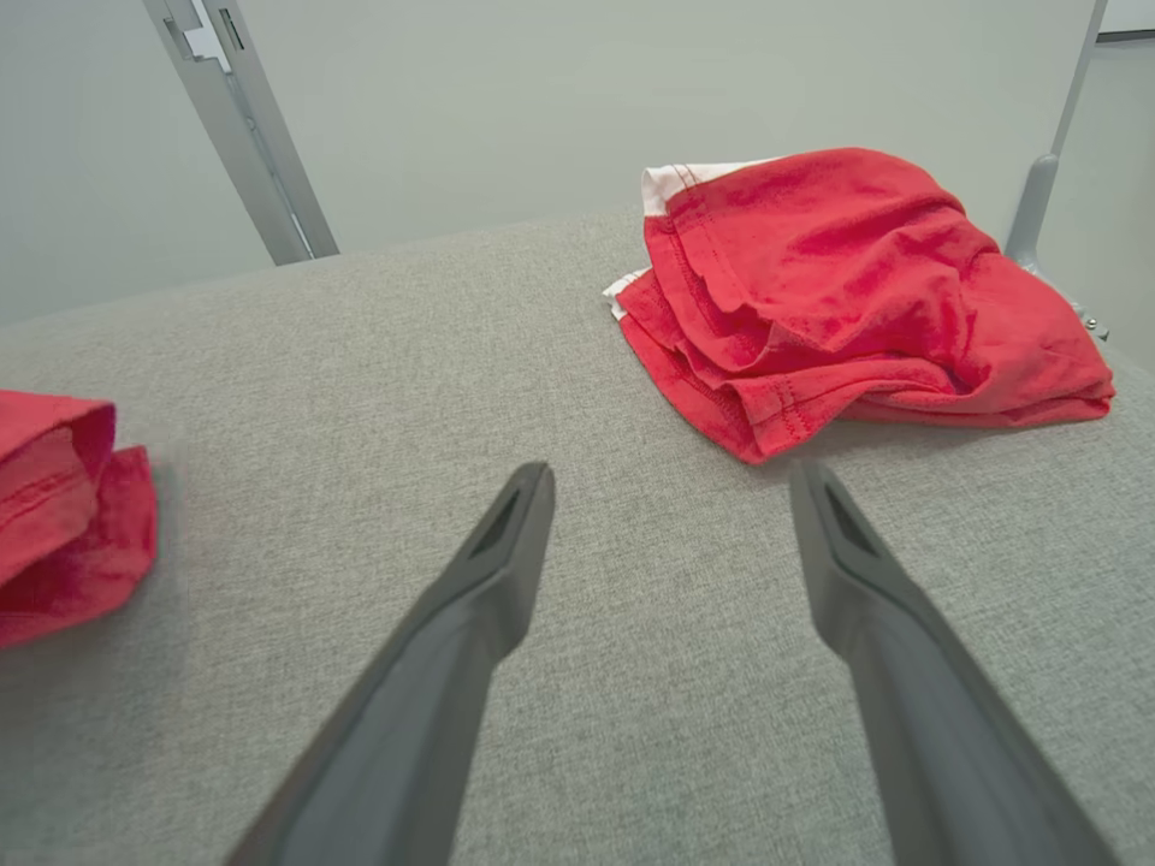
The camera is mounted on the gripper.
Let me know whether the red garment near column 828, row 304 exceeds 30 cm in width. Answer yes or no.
no
